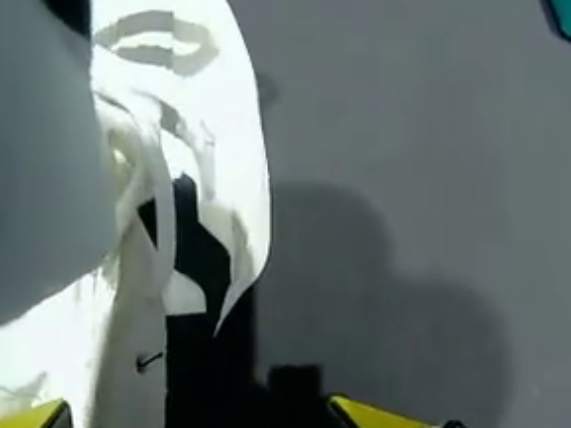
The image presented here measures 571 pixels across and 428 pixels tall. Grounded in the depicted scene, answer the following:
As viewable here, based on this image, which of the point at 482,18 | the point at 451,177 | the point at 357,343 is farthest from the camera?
the point at 482,18

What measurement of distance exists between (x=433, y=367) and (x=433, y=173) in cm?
8.9

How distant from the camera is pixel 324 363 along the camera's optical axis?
17.0 cm

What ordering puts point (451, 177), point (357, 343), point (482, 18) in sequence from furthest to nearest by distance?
point (482, 18), point (451, 177), point (357, 343)

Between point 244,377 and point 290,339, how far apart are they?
2.5 centimetres

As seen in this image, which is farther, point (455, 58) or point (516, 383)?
point (455, 58)

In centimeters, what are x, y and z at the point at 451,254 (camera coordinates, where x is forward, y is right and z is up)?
(18.8, 7.9, -1.7)

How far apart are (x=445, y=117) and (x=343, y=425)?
15.9 centimetres

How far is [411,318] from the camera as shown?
0.179m

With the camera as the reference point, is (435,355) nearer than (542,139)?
Yes

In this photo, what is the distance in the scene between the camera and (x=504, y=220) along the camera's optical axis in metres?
0.197

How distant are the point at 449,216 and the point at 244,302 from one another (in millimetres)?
104

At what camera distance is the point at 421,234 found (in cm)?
18.7

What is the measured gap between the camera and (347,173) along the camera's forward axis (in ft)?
0.612

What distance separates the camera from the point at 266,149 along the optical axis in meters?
0.183

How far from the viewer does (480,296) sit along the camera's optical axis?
18.7cm

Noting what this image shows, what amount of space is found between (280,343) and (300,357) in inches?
0.41

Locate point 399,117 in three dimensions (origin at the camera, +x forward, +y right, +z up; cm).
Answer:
(19.7, 5.7, 4.7)

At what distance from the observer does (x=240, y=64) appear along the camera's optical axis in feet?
0.611

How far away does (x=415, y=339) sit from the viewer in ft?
0.584

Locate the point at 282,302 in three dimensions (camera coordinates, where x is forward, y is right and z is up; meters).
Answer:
(0.171, -0.001, -0.036)

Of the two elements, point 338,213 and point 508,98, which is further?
point 508,98

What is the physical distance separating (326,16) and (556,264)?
0.588ft
